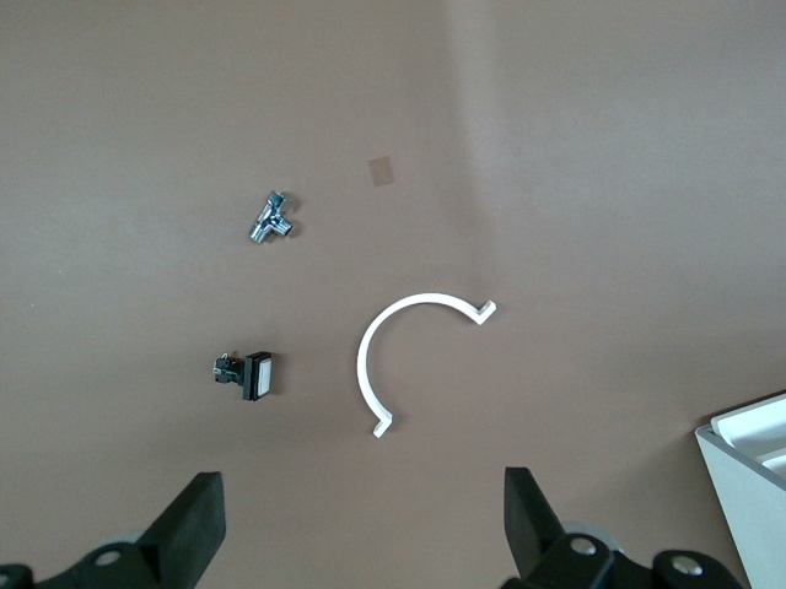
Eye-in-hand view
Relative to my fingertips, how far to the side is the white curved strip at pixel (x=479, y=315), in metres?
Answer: right 0.10 m
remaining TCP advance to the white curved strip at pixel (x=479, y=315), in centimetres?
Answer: 36 cm
